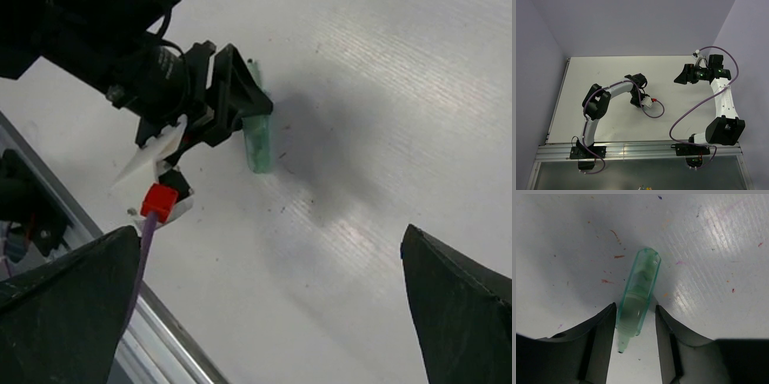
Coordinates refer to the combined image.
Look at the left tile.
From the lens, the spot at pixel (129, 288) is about 0.14 meters away.
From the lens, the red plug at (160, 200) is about 0.31 meters away.
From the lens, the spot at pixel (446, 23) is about 0.36 meters away.
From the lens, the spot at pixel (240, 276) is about 0.47 meters away.
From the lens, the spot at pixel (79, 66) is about 0.32 meters away.
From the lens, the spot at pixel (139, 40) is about 0.32 meters away.
